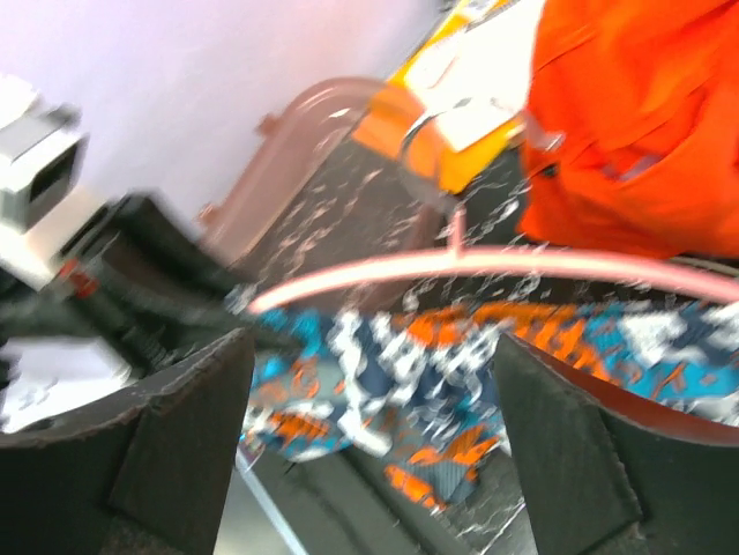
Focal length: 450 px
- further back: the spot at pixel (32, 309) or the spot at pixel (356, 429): the spot at pixel (356, 429)
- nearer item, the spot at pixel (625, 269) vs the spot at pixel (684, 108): the spot at pixel (625, 269)
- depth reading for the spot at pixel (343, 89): 71.8 cm
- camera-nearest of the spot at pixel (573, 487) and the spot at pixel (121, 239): the spot at pixel (573, 487)
